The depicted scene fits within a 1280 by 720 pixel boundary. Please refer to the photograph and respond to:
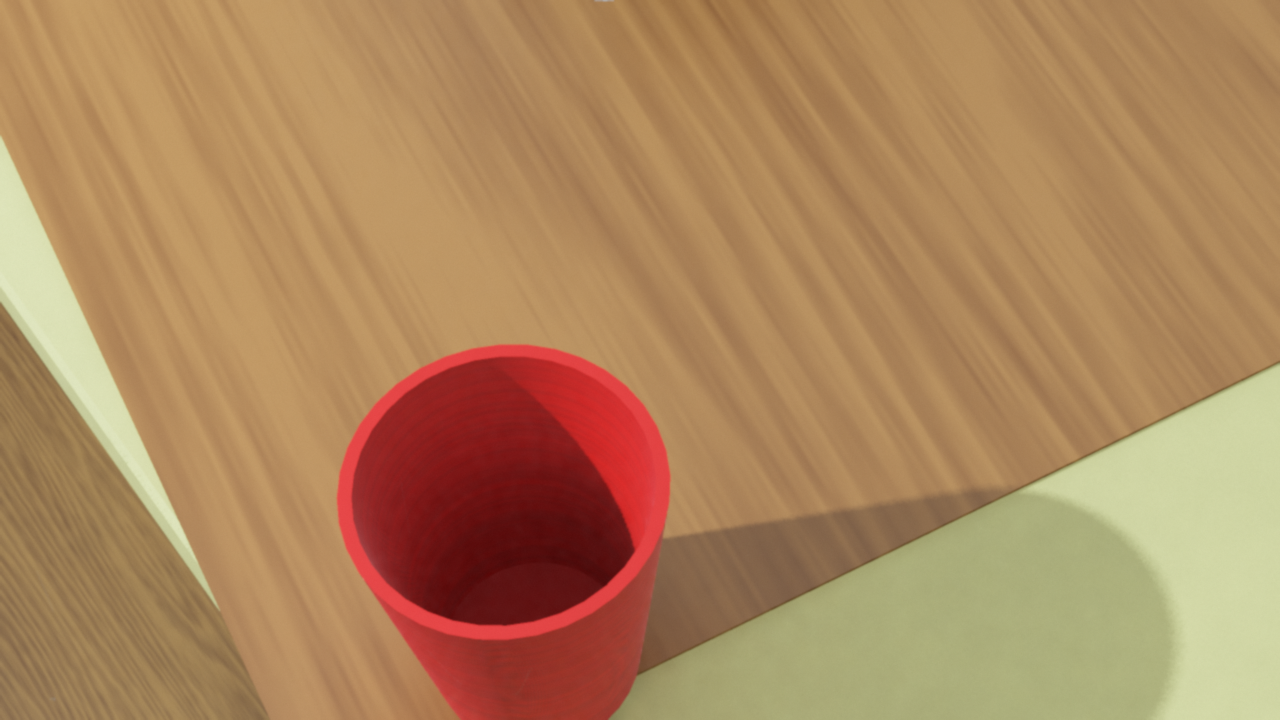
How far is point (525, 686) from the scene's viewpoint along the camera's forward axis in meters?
0.524

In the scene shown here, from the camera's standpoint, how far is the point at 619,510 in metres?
0.552

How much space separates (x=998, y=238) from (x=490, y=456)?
0.513ft

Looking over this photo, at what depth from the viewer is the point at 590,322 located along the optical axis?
0.627 m

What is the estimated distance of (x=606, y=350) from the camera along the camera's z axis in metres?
0.623

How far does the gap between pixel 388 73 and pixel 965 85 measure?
6.06 inches

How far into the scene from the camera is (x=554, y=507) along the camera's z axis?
1.870 ft

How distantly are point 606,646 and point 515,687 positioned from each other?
21mm

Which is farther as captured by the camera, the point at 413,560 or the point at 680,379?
the point at 680,379

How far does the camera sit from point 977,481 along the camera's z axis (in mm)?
598

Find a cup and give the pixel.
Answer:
(511,528)

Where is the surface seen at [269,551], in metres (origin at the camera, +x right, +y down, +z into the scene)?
(-0.089, 0.046, 0.598)

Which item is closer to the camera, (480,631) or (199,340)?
(480,631)

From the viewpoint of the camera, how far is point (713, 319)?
626mm

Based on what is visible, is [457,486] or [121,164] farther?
[121,164]

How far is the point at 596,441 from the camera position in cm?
54.1

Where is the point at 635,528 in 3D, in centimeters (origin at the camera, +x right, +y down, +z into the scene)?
(-0.1, 3.7, 54.5)

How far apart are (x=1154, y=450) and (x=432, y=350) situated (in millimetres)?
179
